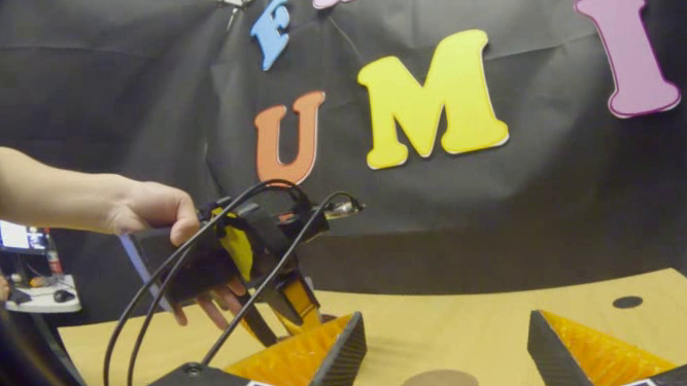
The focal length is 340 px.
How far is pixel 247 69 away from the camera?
1.207m

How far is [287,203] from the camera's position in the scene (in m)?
0.941

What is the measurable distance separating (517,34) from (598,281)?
0.608 meters

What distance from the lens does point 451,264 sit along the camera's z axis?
65.1 cm

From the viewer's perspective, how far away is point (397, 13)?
0.775m

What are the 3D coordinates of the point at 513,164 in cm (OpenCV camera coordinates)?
(31.5, -6.0, 55.7)

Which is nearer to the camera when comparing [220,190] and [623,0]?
[623,0]

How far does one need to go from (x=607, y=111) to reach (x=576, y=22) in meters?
0.234

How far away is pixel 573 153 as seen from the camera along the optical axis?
18.75 inches

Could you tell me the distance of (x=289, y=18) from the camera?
1071mm

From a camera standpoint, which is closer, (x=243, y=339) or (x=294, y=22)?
(x=243, y=339)

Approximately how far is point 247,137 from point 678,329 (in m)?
1.279

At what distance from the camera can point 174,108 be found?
1.200 m

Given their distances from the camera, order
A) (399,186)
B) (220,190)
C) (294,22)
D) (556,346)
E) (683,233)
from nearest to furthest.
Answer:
(556,346) → (683,233) → (399,186) → (294,22) → (220,190)

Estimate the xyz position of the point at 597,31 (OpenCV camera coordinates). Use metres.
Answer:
(0.454, -0.355, 0.413)

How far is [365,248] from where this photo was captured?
2.544 feet

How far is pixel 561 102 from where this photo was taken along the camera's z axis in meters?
0.483

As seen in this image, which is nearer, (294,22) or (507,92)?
(507,92)

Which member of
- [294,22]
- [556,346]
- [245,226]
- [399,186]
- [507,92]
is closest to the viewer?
[556,346]

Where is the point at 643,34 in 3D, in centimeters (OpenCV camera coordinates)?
(52.2, -33.9, 34.8)

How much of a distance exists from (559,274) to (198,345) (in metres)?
0.714

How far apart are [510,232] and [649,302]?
0.309 m

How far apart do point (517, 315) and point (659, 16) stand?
710mm
